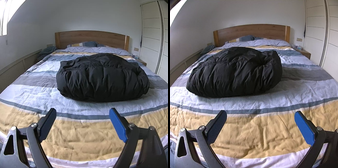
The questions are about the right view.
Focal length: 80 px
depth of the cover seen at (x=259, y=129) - 24.5 cm
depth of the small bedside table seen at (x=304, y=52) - 149.2 cm
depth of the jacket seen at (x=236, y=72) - 34.3 cm
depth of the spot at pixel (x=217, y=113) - 30.1 cm
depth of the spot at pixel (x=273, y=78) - 33.1 cm
